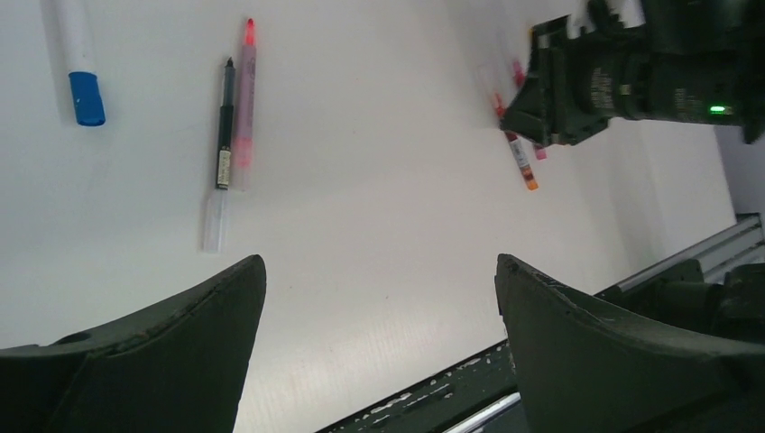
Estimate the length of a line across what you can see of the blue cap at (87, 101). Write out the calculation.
True size ~ 3.5 cm
Endpoints: (82, 72), (92, 126)
Size in the image = sqrt((92 - 82)**2 + (126 - 72)**2) = 55 px
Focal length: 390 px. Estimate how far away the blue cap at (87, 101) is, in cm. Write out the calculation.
Distance = focal length * true size / size in the image = 390 * 3.5 / 55 = 24.8 cm
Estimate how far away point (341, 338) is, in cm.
32.0
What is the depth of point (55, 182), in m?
0.249
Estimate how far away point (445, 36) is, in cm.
39.5
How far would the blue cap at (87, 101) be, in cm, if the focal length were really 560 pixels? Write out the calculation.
Distance = focal length * true size / size in the image = 560 * 3.5 / 55 = 35.6 cm
